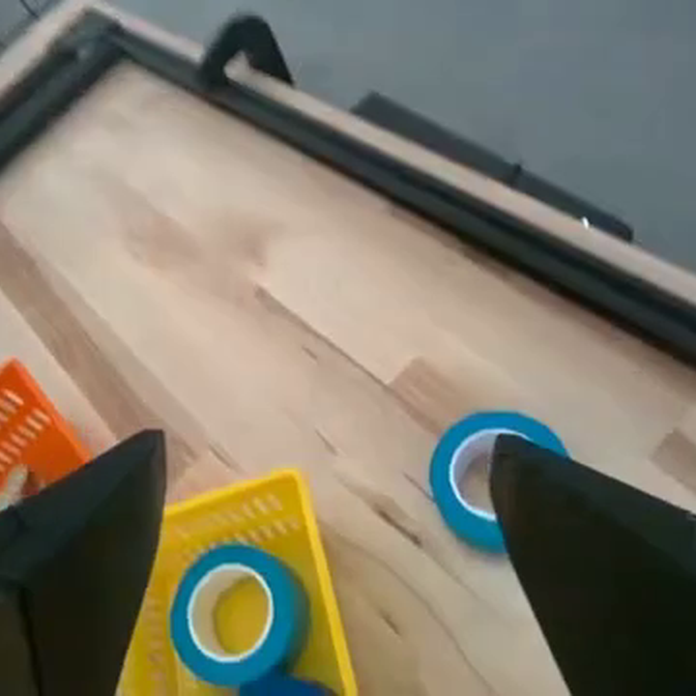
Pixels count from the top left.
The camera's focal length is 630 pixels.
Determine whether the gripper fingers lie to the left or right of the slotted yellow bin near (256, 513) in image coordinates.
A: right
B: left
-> A: right
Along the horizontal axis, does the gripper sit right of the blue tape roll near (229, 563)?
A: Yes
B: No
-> A: Yes
